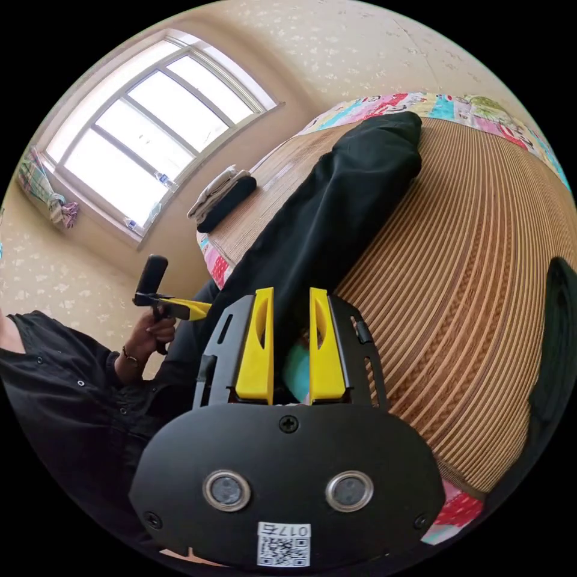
Operator: please estimate depth for the spot at pixel 345,244
Give it in centimeters. A rough figure will do.
Robot: 25
Operator: please estimate depth for the spot at pixel 393,380
Give it in centimeters. A rough figure will do.
Robot: 16
Operator: please estimate depth for the spot at pixel 305,343
Give it in centimeters. A rough figure will do.
Robot: 24
